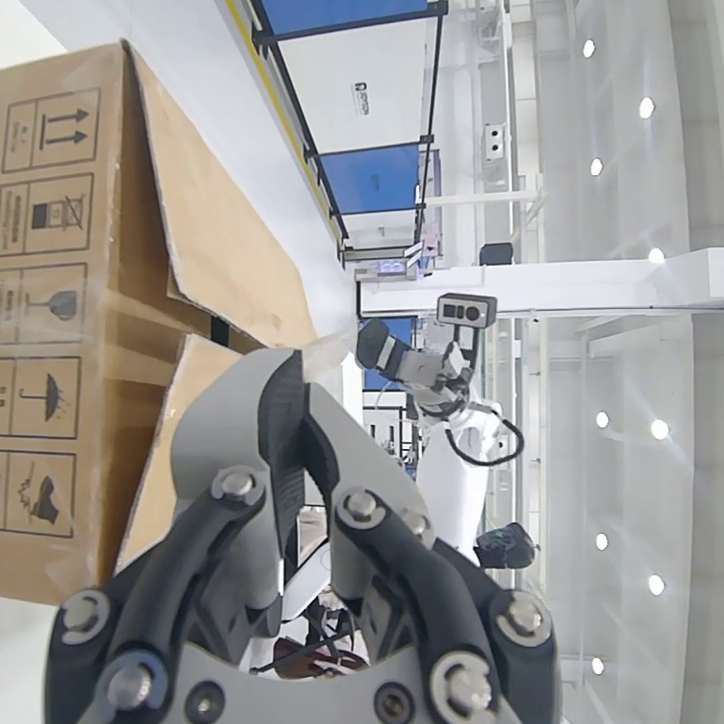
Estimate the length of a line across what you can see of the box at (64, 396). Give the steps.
Physical size ≈ 23.2 cm
Edge pixels: (37, 600), (112, 45)
Size in the image = sqrt((112 - 37)^2 + (600 - 45)^2) = 560 px
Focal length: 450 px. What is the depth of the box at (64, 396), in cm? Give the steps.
Depth = focal length * physical size / size in the image = 450 * 23.2 / 560 = 18.6 cm
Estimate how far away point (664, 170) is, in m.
4.509
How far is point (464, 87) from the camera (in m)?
5.345
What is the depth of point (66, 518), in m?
0.173
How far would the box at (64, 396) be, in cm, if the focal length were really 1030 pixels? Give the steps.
Depth = focal length * physical size / size in the image = 1030 * 23.2 / 560 = 42.7 cm
